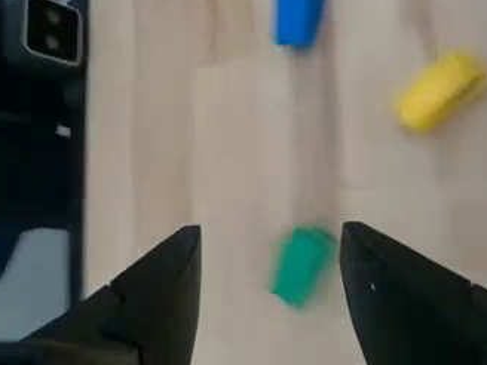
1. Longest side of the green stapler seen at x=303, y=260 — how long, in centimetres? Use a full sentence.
A ruler laid along the green stapler seen at x=303, y=260 would read about 3.9cm.
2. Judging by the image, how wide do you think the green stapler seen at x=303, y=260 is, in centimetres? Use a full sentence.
Width-wise, the green stapler seen at x=303, y=260 comes in at 2.5cm.
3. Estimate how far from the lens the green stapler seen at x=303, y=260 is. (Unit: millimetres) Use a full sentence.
Looking through the camera, the green stapler seen at x=303, y=260 is about 223mm away.
